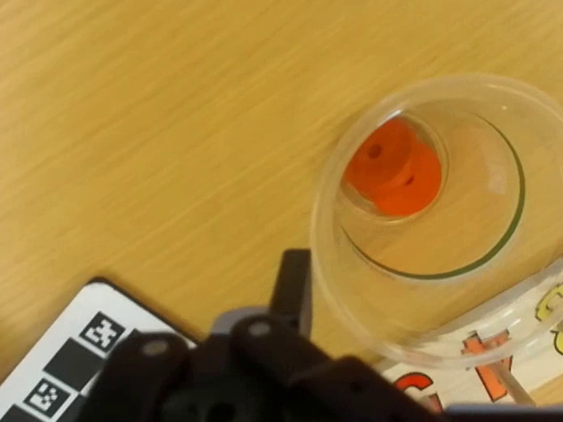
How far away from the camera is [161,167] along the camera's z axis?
27.9 cm

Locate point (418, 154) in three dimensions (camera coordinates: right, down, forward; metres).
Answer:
(0.064, -0.026, 0.271)

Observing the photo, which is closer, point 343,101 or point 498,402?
point 343,101

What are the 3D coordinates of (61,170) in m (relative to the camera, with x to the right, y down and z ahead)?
(-0.096, -0.018, 0.278)

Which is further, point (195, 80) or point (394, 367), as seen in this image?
point (394, 367)

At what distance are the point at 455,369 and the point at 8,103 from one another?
0.24 metres

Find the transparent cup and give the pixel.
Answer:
(481, 221)

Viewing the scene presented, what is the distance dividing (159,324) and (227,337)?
182 mm

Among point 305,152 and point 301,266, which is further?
point 305,152

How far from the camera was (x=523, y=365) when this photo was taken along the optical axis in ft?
0.99

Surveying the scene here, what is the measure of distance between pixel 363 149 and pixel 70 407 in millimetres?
182

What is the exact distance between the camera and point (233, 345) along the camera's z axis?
0.375 ft

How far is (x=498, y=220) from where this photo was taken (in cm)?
29.3

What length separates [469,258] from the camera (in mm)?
297

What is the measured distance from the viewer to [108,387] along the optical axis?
103 millimetres

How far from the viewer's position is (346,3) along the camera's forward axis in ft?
0.86

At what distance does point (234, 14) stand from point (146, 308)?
142mm

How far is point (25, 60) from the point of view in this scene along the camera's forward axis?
0.27 meters
